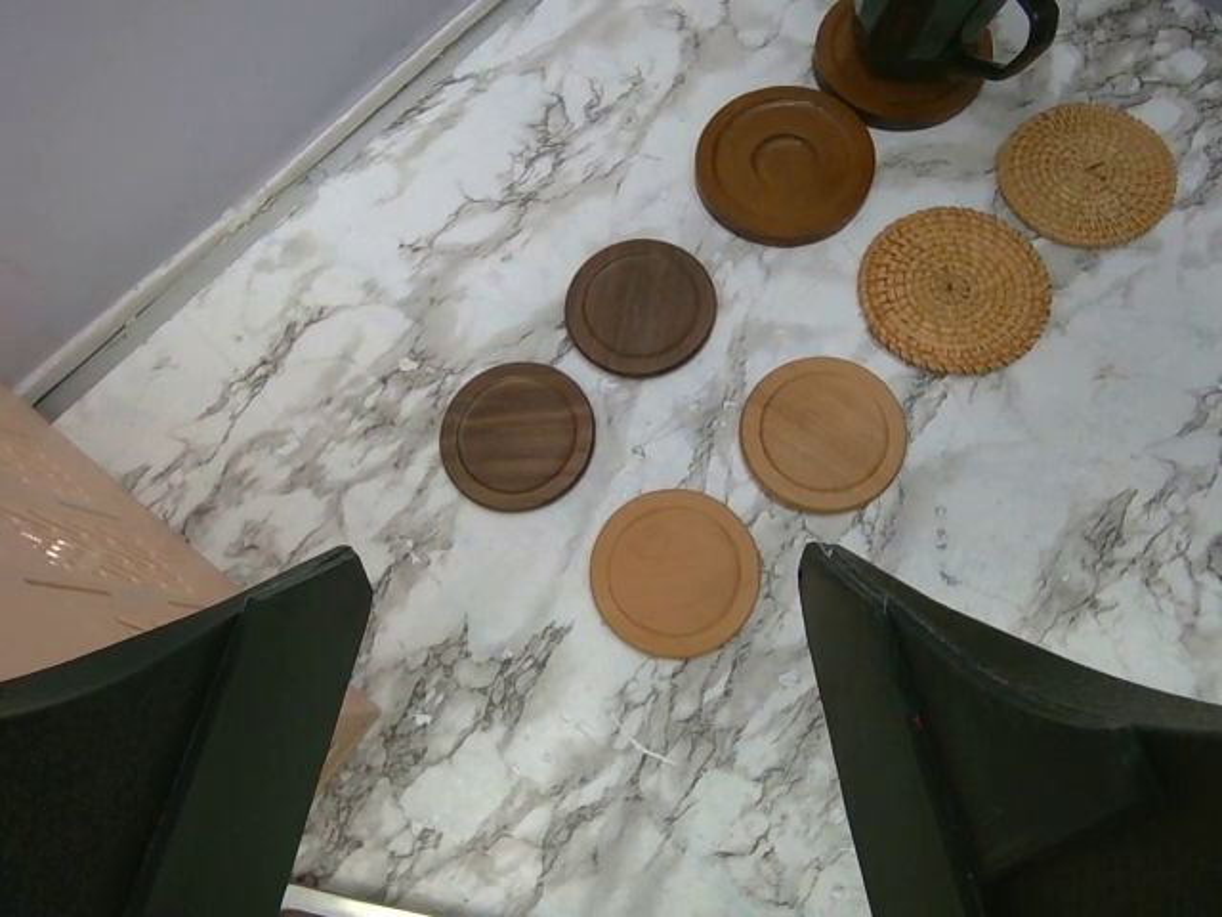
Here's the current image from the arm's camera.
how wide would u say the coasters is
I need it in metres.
0.091

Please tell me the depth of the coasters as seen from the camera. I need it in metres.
0.411

